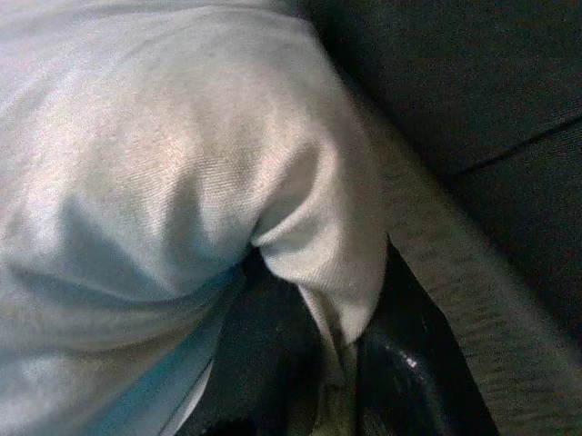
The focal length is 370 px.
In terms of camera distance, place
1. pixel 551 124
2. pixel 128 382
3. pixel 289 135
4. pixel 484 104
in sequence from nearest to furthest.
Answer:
pixel 289 135, pixel 128 382, pixel 551 124, pixel 484 104

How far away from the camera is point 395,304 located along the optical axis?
0.200 feet

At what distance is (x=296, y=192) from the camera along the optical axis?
2.24 inches

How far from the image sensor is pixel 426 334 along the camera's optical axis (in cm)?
5.8

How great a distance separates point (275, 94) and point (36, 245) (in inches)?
1.86

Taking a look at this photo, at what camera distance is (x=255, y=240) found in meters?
0.062

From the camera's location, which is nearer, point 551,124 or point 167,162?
point 167,162

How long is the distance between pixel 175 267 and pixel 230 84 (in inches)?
1.27

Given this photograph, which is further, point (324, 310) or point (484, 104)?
point (484, 104)

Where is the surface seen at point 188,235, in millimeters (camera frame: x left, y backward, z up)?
(16, -60, -3)

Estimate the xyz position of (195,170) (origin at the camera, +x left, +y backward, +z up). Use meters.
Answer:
(0.015, -0.057, 0.007)

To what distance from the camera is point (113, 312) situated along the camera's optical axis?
0.070m

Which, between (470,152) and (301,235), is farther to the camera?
(470,152)

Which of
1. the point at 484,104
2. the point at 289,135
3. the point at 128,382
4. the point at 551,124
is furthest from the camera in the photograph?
the point at 484,104

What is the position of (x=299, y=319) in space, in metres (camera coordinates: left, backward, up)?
(-0.002, -0.060, -0.017)

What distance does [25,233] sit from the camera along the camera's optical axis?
2.47 inches

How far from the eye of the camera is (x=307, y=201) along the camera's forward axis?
57 millimetres

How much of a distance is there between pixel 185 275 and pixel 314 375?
2.8cm

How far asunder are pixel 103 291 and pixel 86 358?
0.019 meters

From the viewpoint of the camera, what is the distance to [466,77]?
19.5cm

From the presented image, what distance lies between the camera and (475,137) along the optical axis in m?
0.201

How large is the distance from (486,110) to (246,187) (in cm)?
17.6
